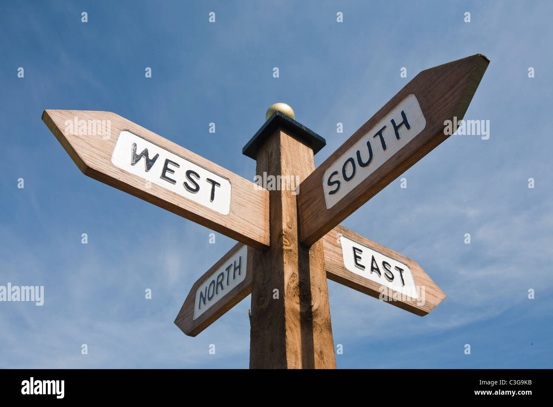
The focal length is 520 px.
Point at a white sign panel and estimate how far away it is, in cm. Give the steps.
Pixel: (171, 172)
Edge pixels: (115, 144), (229, 201)
Size in pixels = √((229 - 115)² + (201 - 144)²) = 127 px
Real size ≈ 24.0 cm
Distance = focal length × real size / size in pixels = 520 × 24.0 / 127 = 98.3 cm
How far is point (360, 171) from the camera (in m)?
0.97
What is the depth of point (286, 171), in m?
1.14
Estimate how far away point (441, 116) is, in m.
0.85
